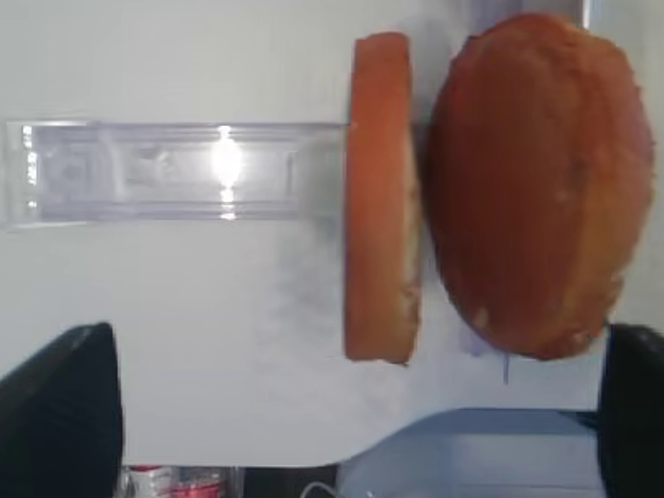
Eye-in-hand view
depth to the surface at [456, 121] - 241 millimetres
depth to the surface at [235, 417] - 308 millimetres
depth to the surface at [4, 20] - 279 millimetres
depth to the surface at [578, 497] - 550 millimetres
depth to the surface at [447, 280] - 257 millimetres
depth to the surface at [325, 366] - 301 millimetres
